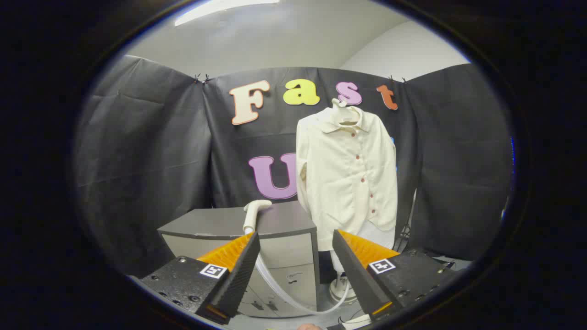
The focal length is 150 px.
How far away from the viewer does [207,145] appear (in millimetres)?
734

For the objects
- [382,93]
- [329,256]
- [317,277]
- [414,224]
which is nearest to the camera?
[317,277]

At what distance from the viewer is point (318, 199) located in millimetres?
512

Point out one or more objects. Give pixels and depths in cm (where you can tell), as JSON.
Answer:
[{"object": "shirt", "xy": [348, 176], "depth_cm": 53.4}, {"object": "white hanger", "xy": [341, 110]}, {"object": "clear hose", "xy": [285, 296]}, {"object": "cabinet", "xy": [275, 222], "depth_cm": 43.2}]

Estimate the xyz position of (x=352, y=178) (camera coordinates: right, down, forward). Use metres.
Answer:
(0.208, 0.030, 0.534)

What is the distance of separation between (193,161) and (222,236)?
0.528m

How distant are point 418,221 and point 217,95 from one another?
1989 mm

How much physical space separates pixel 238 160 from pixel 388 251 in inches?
34.62

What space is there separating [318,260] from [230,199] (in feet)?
2.135

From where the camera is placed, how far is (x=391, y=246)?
53.8 cm

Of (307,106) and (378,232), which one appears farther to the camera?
(307,106)

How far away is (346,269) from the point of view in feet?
0.296

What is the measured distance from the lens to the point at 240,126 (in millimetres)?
810

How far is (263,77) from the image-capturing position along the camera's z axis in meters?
0.790

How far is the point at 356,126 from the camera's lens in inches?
21.12

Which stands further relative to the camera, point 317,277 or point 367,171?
point 367,171

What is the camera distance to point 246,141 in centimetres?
83.2

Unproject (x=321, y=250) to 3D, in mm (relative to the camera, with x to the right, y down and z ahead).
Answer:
(95, 353, 504)
